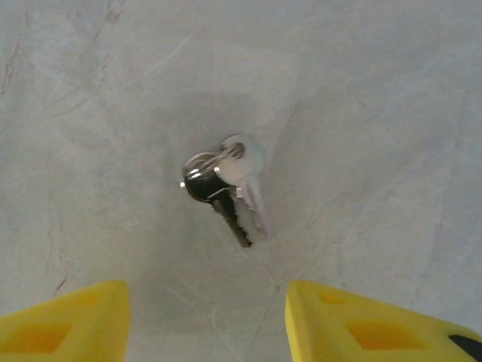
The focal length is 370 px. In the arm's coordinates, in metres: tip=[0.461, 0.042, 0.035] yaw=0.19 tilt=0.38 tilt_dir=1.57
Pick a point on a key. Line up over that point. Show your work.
Key: at (231, 180)
Where the gripper would land: (203, 276)
Offset right in the image ≈ 0.008 m
Offset up in the image ≈ 0.028 m
Image right, in the arm's axes = (cos(yaw), sin(yaw)) = (cos(0.19), sin(0.19)) = (0.982, 0.189)
Image up, in the arm's axes = (-sin(yaw), cos(yaw)) = (-0.189, 0.982)
Move = offset right × image right + offset up × image up = 0.008 × (0.982, 0.189) + 0.028 × (-0.189, 0.982) = (0.003, 0.029) m
Goal = tip + move = (0.461, 0.042) + (0.003, 0.029) = (0.464, 0.071) m
Length of the move = √(0.003² + 0.029²) = 0.029 m
Lined up to begin with (within 0.02 m)? 0.029 ≥ 0.02, so no
